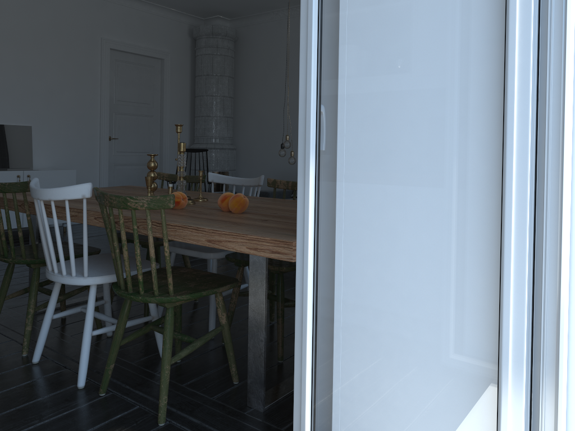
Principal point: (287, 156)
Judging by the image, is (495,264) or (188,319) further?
(495,264)

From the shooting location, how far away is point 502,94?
53.9ft

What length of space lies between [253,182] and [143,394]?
1355mm

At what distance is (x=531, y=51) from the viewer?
3.16ft

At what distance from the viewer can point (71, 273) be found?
2.07 m

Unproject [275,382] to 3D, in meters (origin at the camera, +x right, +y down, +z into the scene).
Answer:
(-0.05, 0.96, 2.10)

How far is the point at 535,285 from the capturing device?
39.7 inches

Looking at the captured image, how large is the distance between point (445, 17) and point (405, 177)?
5.49 meters

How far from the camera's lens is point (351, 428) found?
1417 cm

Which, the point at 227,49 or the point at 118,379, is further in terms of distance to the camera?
the point at 227,49

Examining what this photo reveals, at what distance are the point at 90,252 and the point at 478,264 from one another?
15591 mm

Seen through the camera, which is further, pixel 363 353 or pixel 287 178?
pixel 363 353

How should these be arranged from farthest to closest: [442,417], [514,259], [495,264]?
[495,264] → [442,417] → [514,259]

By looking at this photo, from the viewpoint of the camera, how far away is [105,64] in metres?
6.67

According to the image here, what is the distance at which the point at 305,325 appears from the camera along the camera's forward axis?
1275 millimetres

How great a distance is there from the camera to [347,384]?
14.7m

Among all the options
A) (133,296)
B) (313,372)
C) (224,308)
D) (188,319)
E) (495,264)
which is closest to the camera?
(133,296)

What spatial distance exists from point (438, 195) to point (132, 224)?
15760 mm

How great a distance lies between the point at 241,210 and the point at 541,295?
1310 millimetres

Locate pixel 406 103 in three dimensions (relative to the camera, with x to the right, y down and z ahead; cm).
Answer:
(403, -180, 1677)

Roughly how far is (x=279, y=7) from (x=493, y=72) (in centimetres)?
1154

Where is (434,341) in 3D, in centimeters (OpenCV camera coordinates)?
(461, 579, 1546)

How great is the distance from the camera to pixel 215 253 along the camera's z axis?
2.61 m
